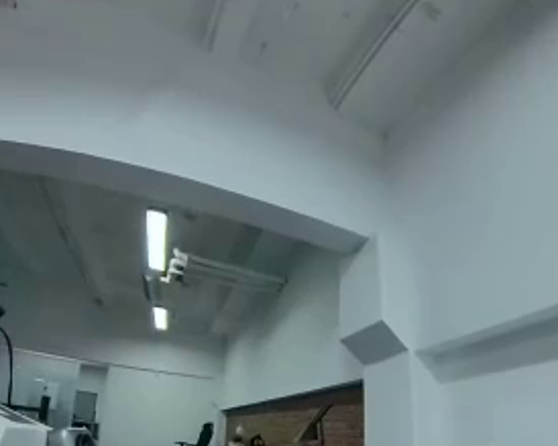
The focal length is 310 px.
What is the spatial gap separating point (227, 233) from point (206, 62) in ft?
6.689

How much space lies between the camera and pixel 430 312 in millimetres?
1268

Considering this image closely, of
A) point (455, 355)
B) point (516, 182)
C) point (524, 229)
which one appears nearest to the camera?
point (524, 229)

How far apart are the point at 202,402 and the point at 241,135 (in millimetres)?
5617

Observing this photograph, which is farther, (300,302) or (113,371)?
(113,371)

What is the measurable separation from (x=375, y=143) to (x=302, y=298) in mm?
1612

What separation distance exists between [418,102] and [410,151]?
40.7 cm

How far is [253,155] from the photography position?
5.647 feet

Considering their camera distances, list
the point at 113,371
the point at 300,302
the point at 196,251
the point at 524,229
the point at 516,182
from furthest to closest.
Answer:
the point at 113,371
the point at 196,251
the point at 300,302
the point at 516,182
the point at 524,229

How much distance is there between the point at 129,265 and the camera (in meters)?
4.884

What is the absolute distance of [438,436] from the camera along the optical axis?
1.032m

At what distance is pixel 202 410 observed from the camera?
212.18 inches

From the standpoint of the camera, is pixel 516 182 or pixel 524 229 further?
pixel 516 182

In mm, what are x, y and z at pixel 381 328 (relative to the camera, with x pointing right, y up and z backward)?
(487, -488, -1345)

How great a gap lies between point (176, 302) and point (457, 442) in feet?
16.182

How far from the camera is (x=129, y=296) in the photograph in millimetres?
5820

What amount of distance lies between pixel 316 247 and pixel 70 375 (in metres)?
5.917

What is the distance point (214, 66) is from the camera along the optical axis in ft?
6.804

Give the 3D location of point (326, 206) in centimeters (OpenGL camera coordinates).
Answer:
(25.5, 9.3, -170.7)

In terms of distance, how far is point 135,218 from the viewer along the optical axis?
395.5 centimetres

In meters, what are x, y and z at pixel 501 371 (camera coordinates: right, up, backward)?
(0.902, -0.549, -0.929)

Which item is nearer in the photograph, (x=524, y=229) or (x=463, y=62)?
(x=524, y=229)

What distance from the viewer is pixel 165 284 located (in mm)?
4307
